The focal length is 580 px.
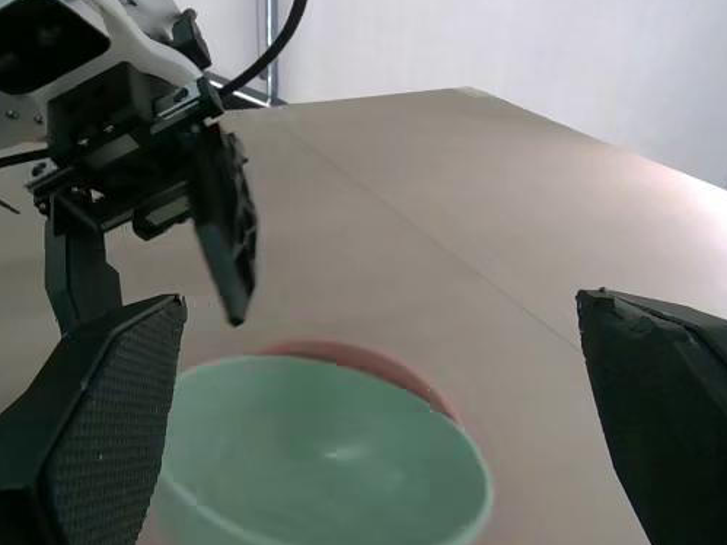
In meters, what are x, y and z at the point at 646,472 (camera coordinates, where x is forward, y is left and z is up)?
(0.082, -0.039, -0.028)

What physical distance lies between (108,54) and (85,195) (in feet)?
0.179

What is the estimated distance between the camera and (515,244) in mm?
516

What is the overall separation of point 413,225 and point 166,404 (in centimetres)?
44.8

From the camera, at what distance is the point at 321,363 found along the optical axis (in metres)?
0.297

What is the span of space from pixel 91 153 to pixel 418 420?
18.6 centimetres

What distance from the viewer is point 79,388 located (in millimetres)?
65

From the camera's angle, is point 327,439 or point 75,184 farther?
point 327,439

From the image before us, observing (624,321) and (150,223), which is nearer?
(624,321)

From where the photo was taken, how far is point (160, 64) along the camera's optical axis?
20.3 cm

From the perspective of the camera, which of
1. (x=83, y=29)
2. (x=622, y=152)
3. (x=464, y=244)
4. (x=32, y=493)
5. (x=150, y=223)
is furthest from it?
(x=622, y=152)

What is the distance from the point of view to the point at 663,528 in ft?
0.261

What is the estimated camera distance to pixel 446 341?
0.394 meters

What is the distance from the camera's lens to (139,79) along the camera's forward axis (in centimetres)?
19.5

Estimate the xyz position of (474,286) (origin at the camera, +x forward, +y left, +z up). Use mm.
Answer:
(454, -86, -11)

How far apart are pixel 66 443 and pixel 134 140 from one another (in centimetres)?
15.6

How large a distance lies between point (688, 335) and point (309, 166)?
0.567m

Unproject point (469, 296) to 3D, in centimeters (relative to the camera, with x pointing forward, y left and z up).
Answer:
(44.2, -8.0, -1.8)

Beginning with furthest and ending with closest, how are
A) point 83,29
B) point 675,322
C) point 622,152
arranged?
1. point 622,152
2. point 83,29
3. point 675,322

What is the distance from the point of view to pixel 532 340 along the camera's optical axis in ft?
1.326

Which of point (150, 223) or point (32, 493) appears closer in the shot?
point (32, 493)

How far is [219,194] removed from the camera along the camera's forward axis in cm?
18.4

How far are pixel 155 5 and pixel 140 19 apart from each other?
0.58 inches
